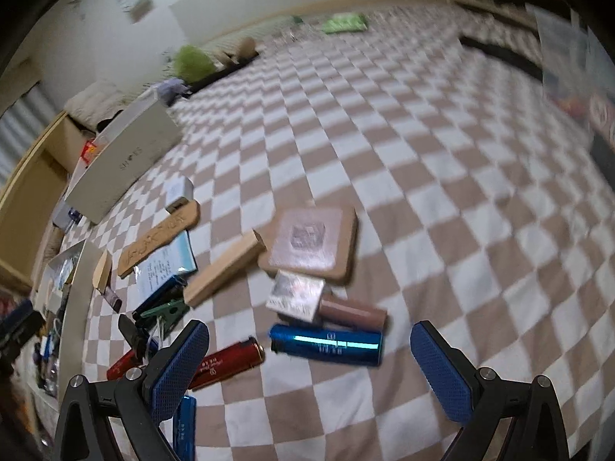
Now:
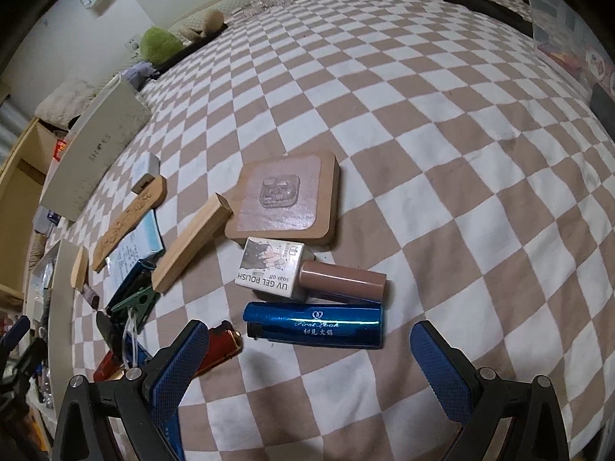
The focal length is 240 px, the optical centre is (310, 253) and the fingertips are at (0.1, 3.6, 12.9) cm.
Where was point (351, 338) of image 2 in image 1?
[356, 357]
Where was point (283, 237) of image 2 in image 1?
[308, 273]
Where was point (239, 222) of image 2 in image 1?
[271, 256]
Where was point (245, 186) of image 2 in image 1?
[277, 227]
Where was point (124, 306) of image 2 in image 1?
[154, 314]
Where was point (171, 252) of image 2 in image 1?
[206, 273]
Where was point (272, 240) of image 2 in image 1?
[299, 275]
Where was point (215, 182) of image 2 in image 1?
[248, 216]
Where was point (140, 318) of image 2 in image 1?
[167, 326]
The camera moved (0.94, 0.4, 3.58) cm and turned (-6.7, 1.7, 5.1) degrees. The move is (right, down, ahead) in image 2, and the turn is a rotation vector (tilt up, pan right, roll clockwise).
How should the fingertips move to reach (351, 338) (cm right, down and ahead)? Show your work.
In image 1: (356, 357)
Lens distortion: too large to triangulate
Estimated depth ~ 11.5 cm
Right of the camera ~ 2.1 cm
Down from the camera ~ 4.3 cm
From the fingertips = (right, down, depth) - fingertips = (2.1, 4.3, 11.5) - (0.1, 3.6, 12.9) = (2.0, 0.7, -1.4) cm
Between the fingers? yes
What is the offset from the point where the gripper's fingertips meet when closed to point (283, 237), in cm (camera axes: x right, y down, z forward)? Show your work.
In image 1: (308, 273)
Lens distortion: too large to triangulate
Estimated depth ~ 14.1 cm
Right of the camera = (x - centre x) * depth / focal length = (283 - 310) * 14.1 / 240 = -1.6 cm
Down from the camera = (y - centre y) * depth / focal length = (237 - 253) * 14.1 / 240 = -0.9 cm
From the fingertips = (right, down, depth) - fingertips = (-1.6, -0.9, 14.1) - (0.1, 3.6, 12.9) = (-1.7, -4.5, 1.2) cm
Between the fingers? no
